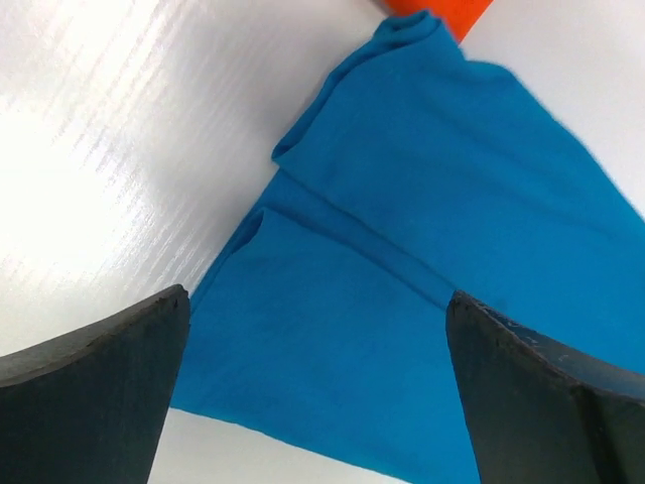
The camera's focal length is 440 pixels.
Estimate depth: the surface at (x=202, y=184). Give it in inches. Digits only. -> 7.6
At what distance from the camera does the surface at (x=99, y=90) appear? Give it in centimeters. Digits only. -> 16.9
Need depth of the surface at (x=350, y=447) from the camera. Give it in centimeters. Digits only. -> 27.6
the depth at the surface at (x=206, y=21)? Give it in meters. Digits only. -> 0.169
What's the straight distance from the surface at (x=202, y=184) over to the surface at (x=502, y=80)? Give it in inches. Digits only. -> 5.8
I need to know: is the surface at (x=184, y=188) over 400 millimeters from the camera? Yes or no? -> no
